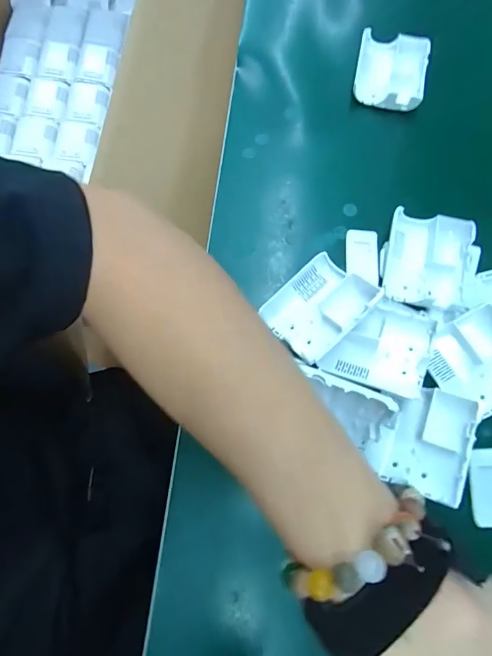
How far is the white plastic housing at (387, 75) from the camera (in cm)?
38.6
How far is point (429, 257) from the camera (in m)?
0.31
